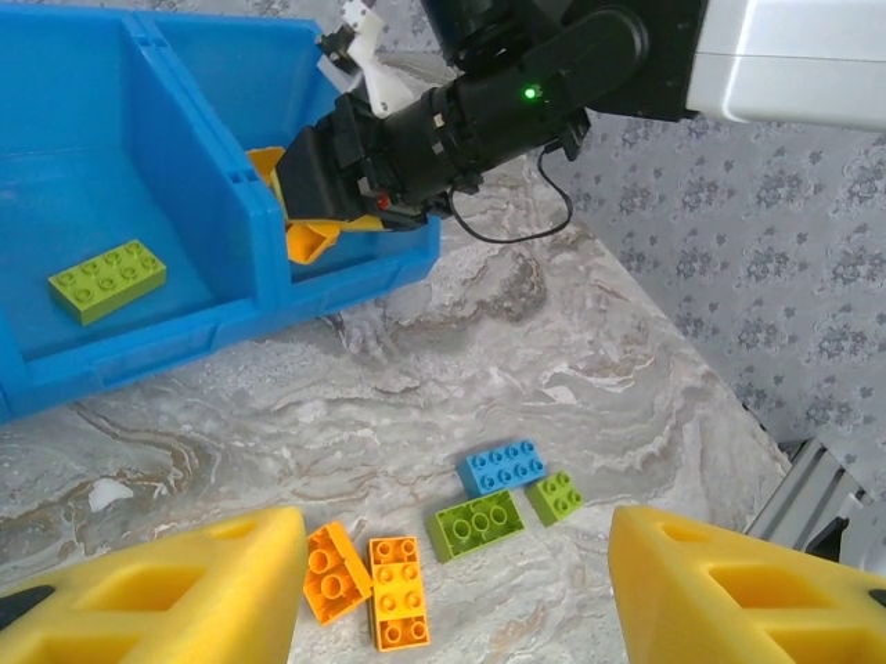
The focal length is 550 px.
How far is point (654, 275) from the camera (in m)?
0.733
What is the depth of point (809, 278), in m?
0.602
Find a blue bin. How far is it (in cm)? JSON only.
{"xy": [133, 111], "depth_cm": 40.7}
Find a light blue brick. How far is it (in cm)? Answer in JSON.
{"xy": [508, 466], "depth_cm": 41.6}
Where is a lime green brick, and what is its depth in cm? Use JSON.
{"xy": [105, 282], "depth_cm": 35.8}
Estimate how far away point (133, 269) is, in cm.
36.9
